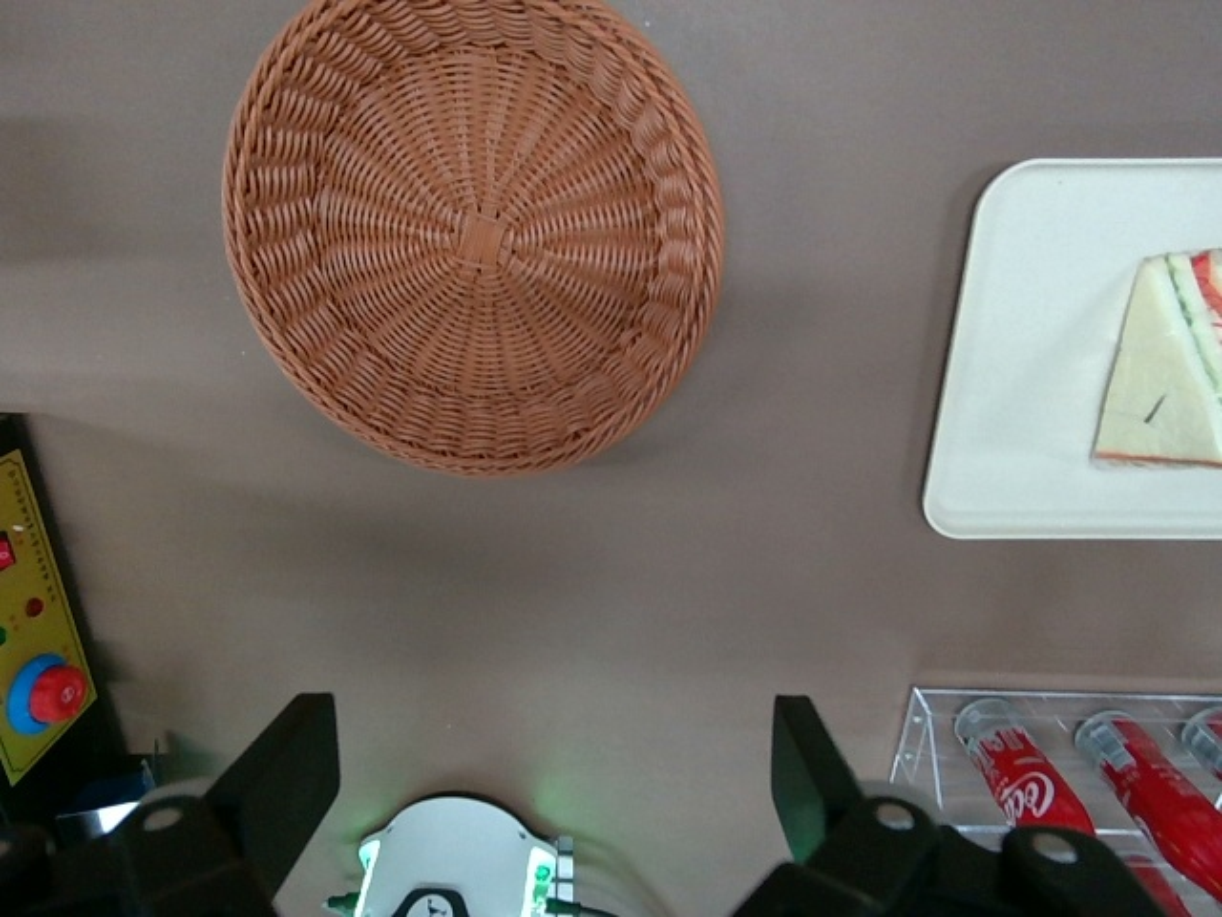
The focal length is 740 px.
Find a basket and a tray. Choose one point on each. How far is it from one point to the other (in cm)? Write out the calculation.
Basket: at (472, 199), depth ≈ 45.9 cm
Tray: at (1062, 230), depth ≈ 47.2 cm
Difference across the image ≈ 37.6 cm
Depth difference = 47.2 - 45.9 = 1.3 cm
Total distance = √(difference across the image² + depth difference²) = √(37.6² + 1.3²) = 37.6 cm
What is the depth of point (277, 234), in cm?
45.0
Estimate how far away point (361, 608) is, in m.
0.605
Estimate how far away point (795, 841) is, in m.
0.128
